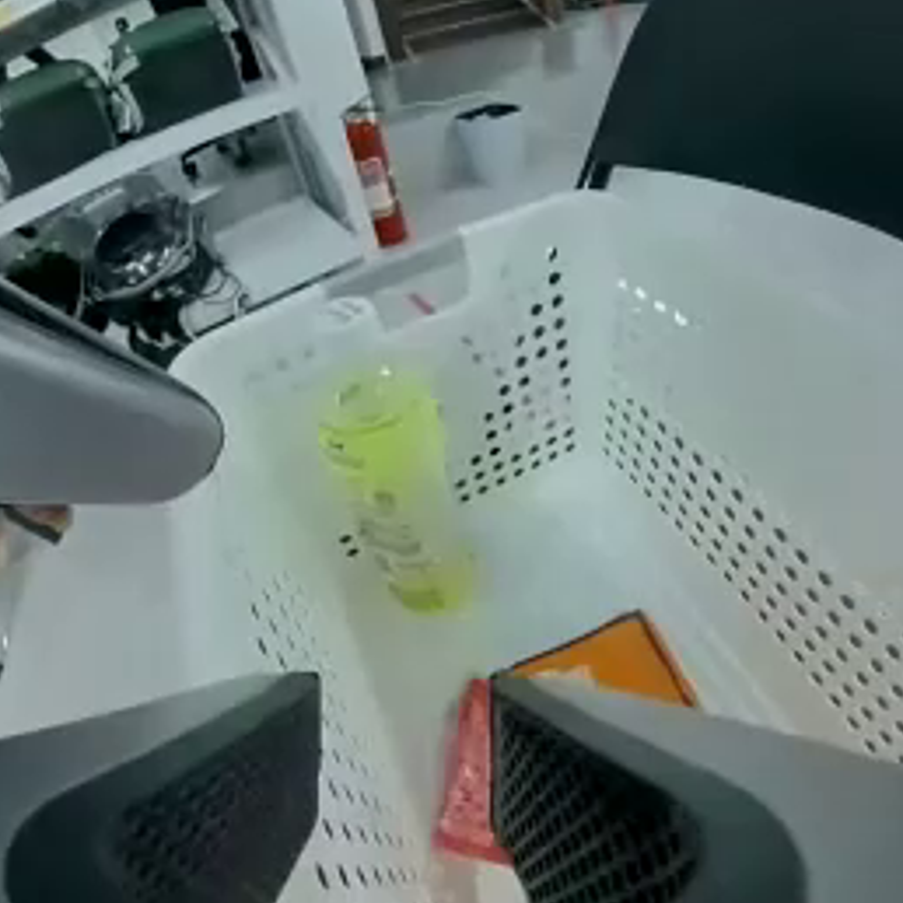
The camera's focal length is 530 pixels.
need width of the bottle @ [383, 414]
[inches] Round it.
The bottle @ [383, 414]: about 2in.
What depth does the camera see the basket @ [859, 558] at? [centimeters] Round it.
I'd say 19cm.
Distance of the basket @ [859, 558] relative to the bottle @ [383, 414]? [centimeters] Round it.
approx 22cm
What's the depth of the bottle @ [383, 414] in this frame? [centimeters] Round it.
Somewhere near 23cm.
